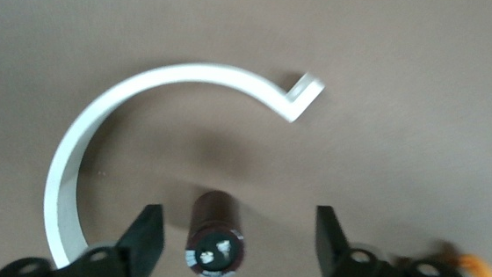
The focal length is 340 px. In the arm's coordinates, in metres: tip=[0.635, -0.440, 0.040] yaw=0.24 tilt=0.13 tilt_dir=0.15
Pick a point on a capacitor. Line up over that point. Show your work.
Capacitor: at (215, 234)
Where the gripper would land: (238, 230)
Gap right in the image ≈ -0.011 m
Gap up in the image ≈ 0.000 m
Image right, in the arm's axes = (cos(yaw), sin(yaw)) = (cos(0.24), sin(0.24)) = (0.971, 0.238)
Image up, in the arm's axes = (-sin(yaw), cos(yaw)) = (-0.238, 0.971)
Move = gap right · image right + gap up · image up = -0.011 · (0.971, 0.238) + 0.000 · (-0.238, 0.971) = (-0.011, -0.003) m
Target = tip + move = (0.635, -0.440) + (-0.011, -0.003) = (0.624, -0.443) m
Distance to move = √((-0.011)² + (-0.003)²) = 0.011 m
Lined up before moving (within 0.02 m)? 0.011 < 0.02, so yes
